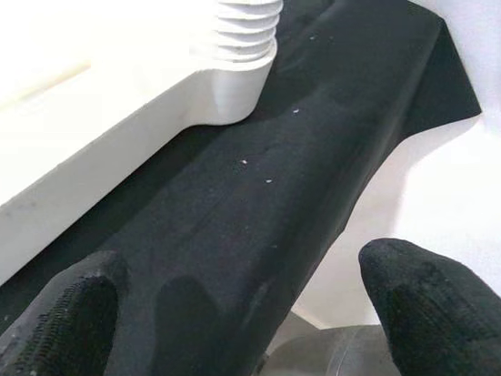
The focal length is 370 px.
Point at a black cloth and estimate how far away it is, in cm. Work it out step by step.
Location: (223, 225)
Endpoints: (138, 170), (282, 319)
Apparent size = √((282 − 138)² + (319 − 170)²) = 207 px
True size ≈ 9.8 cm
Distance = focal length × true size ÷ apparent size = 370 × 9.8 ÷ 207 = 17.5 cm
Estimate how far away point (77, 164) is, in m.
0.139
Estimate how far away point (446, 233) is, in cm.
50.8
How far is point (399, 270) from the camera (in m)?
0.085
